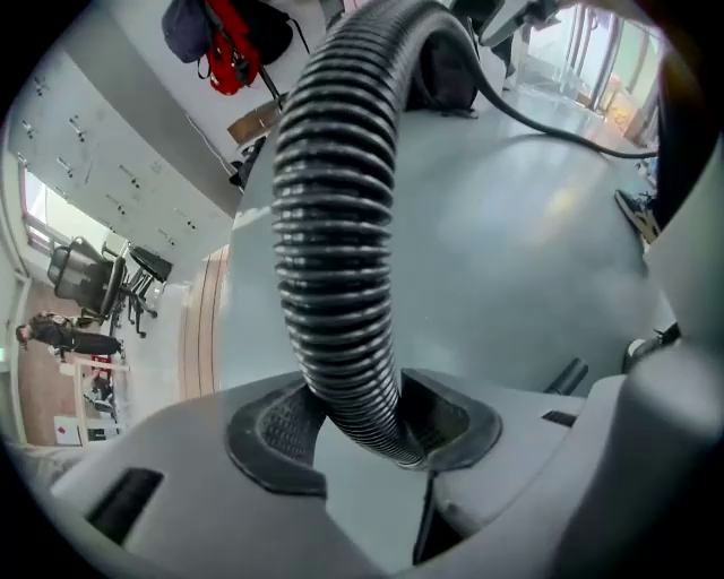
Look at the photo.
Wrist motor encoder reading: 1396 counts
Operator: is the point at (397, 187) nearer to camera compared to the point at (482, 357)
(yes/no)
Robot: No
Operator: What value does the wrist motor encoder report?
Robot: 1396 counts
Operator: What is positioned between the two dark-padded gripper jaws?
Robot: A black ribbed hose
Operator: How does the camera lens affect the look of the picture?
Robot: Strong fisheye distortion with dark corners
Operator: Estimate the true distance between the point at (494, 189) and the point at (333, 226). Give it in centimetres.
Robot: Around 42.3 centimeters
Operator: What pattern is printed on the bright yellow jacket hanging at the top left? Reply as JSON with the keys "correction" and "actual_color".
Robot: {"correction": "The bright item hanging at the top left is not yellow", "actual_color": "red"}
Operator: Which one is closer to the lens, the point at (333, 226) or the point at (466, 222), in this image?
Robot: The point at (333, 226)
